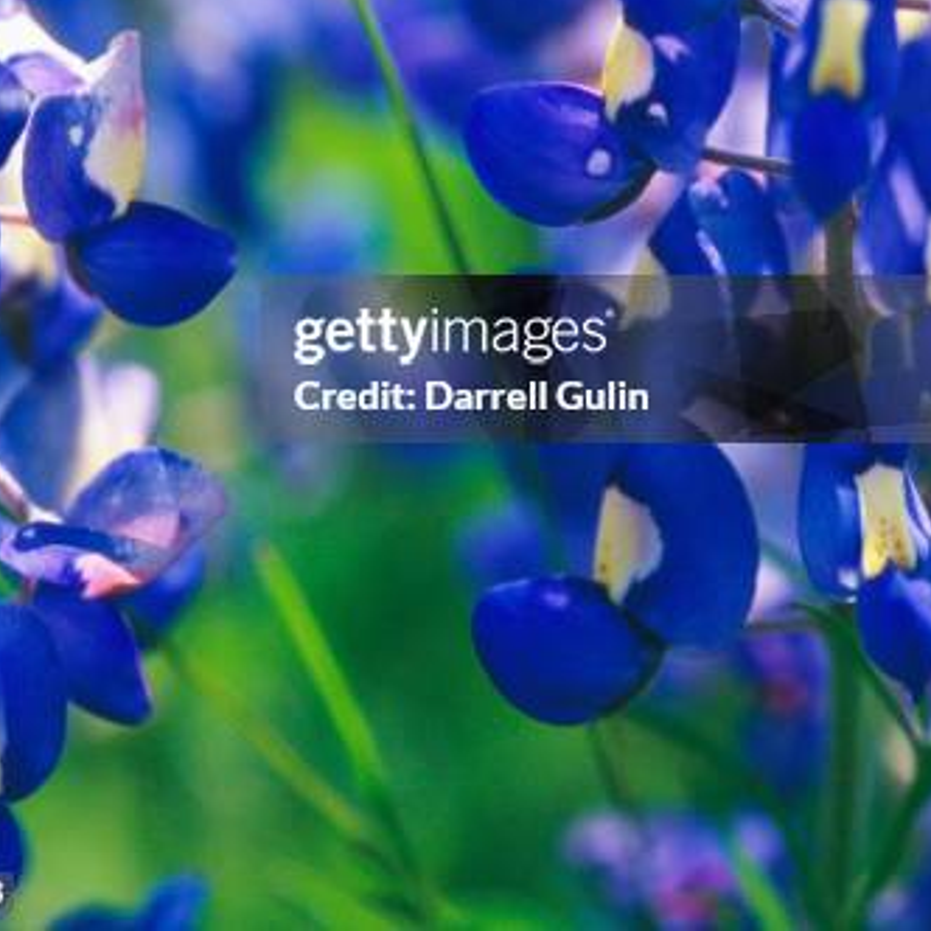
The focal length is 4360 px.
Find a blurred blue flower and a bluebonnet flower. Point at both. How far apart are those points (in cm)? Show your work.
Blurred blue flower: pixel (626, 584), depth ≈ 26.3 cm
Bluebonnet flower: pixel (842, 57), depth ≈ 24.3 cm
Gap in the image plane ≈ 3.4 cm
Depth gap = 26.3 - 24.3 = 2.0 cm
Straight-line distance = √(gap in the image plane² + depth gap²) = √(3.4² + 2.0²) = 3.9 cm
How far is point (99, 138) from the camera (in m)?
0.26
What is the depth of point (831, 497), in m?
0.26
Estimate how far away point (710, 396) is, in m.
0.26
